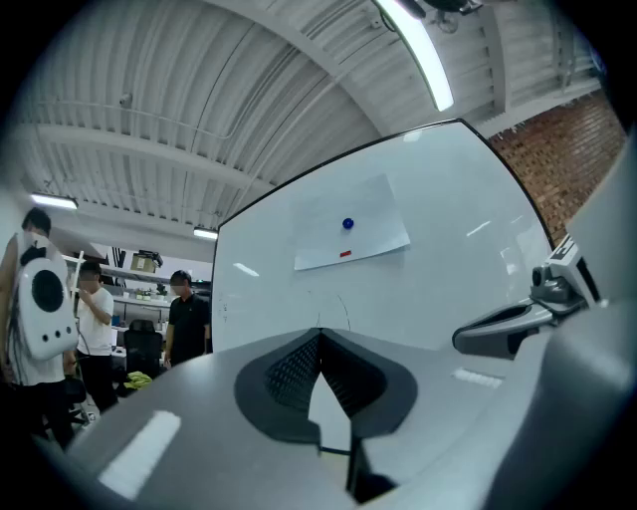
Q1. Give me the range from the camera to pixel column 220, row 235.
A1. 67.4 centimeters

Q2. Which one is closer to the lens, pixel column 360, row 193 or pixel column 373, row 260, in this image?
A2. pixel column 373, row 260

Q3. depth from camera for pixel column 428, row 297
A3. 26.3 centimeters

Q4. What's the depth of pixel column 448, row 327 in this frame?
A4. 22.8 centimeters

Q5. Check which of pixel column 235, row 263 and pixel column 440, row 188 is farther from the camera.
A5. pixel column 235, row 263

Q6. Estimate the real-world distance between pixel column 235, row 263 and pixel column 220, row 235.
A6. 23.5 centimeters

